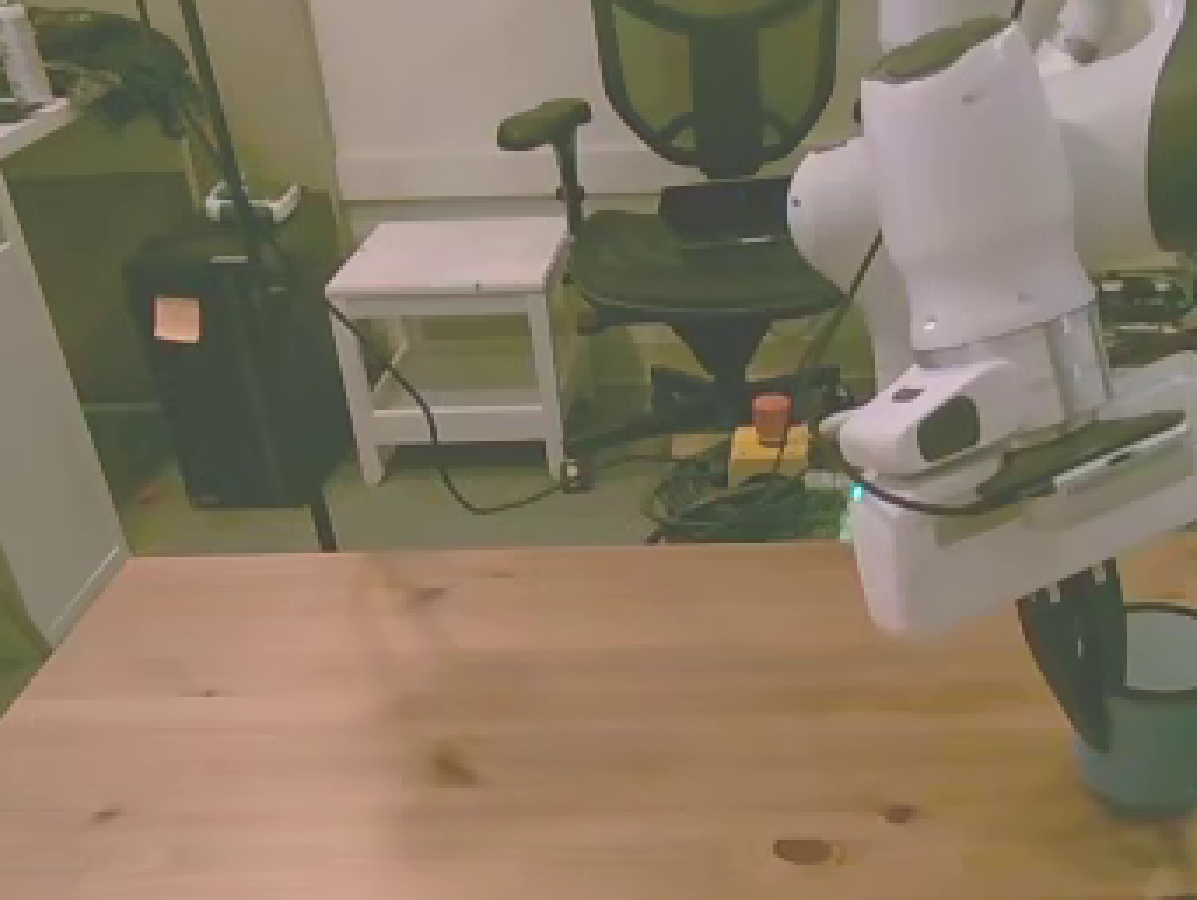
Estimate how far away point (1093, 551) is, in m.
0.67
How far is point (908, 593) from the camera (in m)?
0.64
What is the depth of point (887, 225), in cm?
62.3
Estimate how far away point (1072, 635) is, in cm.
68.6
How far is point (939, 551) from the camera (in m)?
0.64
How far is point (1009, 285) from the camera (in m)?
0.61
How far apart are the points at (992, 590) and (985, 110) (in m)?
0.21
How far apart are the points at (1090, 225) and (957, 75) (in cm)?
11.4
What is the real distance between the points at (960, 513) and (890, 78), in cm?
19.3
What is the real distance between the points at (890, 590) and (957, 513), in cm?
4.9
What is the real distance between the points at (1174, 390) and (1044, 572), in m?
0.11
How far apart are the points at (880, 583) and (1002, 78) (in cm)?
22.4
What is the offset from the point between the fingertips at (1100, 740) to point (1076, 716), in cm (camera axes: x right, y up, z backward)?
-1.6, 1.3, 1.2
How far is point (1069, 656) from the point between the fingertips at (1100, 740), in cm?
5.8
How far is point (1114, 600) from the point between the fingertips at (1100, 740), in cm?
7.7
